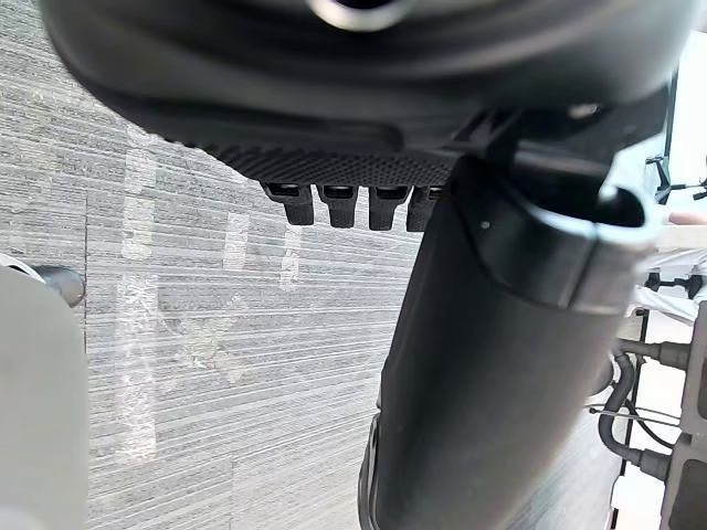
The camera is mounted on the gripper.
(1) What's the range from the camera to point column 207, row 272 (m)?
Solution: About 0.599 meters.
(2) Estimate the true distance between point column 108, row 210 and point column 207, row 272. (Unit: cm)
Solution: Roughly 17.0 centimeters in a straight line.
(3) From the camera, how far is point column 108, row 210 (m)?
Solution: It's roughly 0.490 meters from the lens.
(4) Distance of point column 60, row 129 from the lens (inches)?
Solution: I'd say 17.4 inches.
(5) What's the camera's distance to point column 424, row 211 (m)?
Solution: Maybe 0.114 meters.
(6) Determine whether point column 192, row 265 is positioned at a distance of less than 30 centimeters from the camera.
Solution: no
